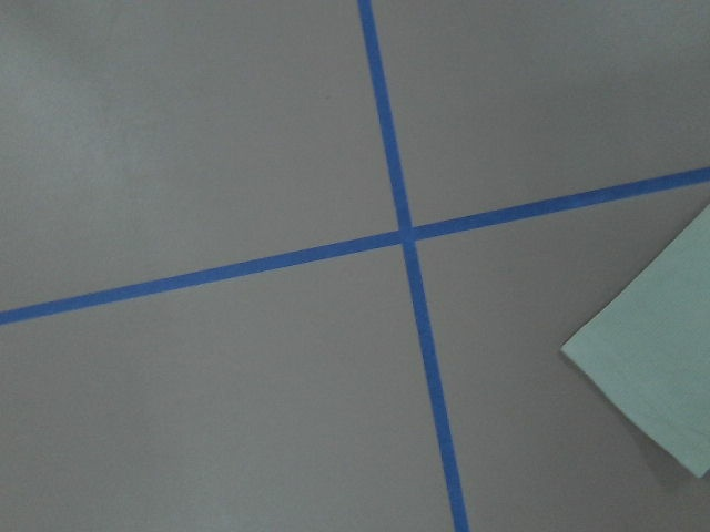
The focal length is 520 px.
Question: How far into the scene is point <691, 371>, counting from the camera?
Answer: That's 34.5 cm.

Question: Compute the depth of point <556, 343> in camera coordinates.
Answer: 35.6 cm.

Question: Please estimate how far point <183, 251> lies from point <691, 371>.
Answer: It's about 36.8 cm.

Question: What's the camera depth reading for point <330, 196>?
Answer: Roughly 38.1 cm.

Question: Depth to point <183, 251>, please.
Answer: Estimated at 39.1 cm.

Question: Say the depth of point <72, 345>.
Answer: Point <72, 345> sits about 39.6 cm away.

Question: Could you estimate how far point <321, 256> is from the camera?
Answer: Estimated at 37.9 cm.

